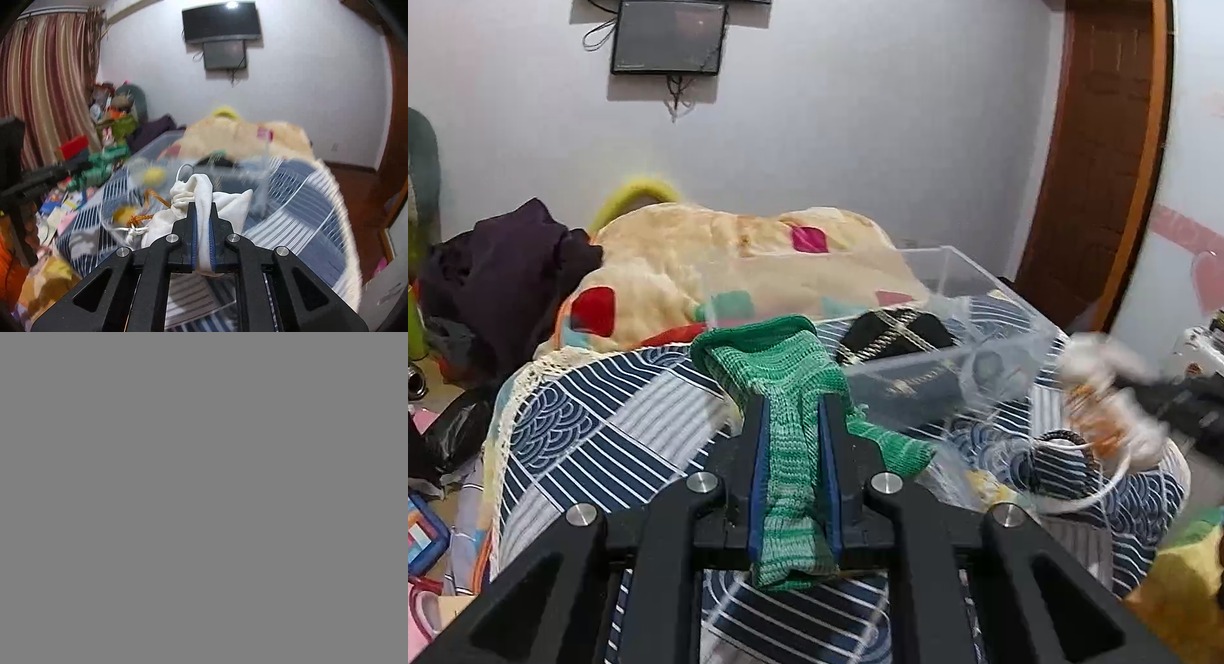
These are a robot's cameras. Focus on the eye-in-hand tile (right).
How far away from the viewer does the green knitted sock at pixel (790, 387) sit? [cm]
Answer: 15 centimetres
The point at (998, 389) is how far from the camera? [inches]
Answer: 12 inches
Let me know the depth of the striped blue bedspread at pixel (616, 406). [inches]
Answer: 11 inches
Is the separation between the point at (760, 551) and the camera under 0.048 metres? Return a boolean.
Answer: False
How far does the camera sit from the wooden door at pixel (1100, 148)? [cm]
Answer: 155 centimetres
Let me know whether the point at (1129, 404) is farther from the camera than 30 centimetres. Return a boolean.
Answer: False
